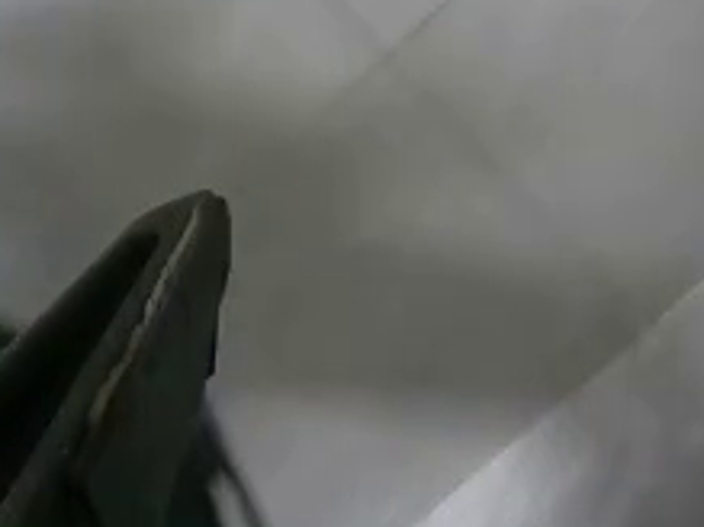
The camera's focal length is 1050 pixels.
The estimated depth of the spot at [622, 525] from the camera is 102.3 cm.
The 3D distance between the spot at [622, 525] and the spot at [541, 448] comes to 13.8 cm.
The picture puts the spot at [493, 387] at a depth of 102.5 cm.
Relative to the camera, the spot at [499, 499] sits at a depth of 115.3 cm.
